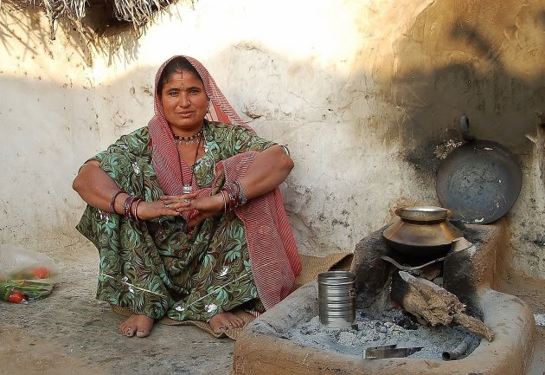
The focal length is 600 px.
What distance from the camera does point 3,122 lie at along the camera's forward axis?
3795 millimetres

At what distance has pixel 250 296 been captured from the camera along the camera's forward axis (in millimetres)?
2820

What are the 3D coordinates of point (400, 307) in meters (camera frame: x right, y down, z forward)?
(0.51, 0.48, 2.39)

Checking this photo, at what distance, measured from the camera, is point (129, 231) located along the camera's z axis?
9.36 feet

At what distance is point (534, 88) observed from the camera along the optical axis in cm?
276

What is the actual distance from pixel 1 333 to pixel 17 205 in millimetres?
1282

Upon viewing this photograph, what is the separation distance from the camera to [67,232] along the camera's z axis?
419 cm

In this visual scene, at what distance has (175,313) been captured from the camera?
291cm

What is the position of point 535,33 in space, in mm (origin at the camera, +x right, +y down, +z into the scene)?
(1189, -698, 2729)

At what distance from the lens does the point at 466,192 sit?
2.89 metres

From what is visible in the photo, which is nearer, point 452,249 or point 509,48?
point 452,249

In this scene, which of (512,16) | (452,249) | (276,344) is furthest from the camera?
(512,16)

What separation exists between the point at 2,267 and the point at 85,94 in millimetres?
1405

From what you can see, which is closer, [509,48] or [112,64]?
[509,48]

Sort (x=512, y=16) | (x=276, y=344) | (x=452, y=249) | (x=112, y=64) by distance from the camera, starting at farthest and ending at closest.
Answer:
(x=112, y=64), (x=512, y=16), (x=452, y=249), (x=276, y=344)

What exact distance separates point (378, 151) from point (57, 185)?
225cm

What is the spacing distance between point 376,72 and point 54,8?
6.90 ft

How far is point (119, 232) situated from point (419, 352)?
156 centimetres

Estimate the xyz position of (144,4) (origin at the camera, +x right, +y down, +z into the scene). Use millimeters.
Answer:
(-820, -1165, 3846)

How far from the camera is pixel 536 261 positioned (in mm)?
2852

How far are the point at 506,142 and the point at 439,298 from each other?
1158 mm

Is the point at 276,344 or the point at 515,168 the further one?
the point at 515,168

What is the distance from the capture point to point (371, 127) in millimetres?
3203
